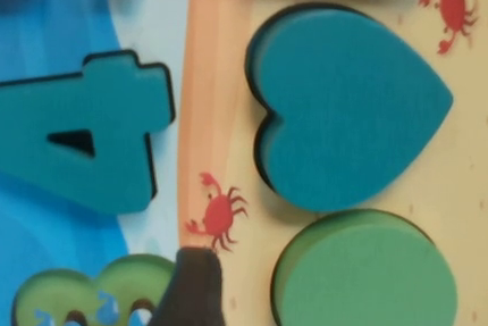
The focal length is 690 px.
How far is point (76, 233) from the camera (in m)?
0.134
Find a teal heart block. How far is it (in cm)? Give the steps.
Position in the image: (355, 102)
Edge pixels: (254, 38), (401, 172)
Size in the image = √((401 − 254)² + (172 − 38)²) = 199 px
Real size ≈ 3.5 cm
Depth = focal length × real size ÷ size in the image = 690 × 3.5 ÷ 199 = 12.1 cm
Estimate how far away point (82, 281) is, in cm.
13.8
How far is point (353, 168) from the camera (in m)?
0.123
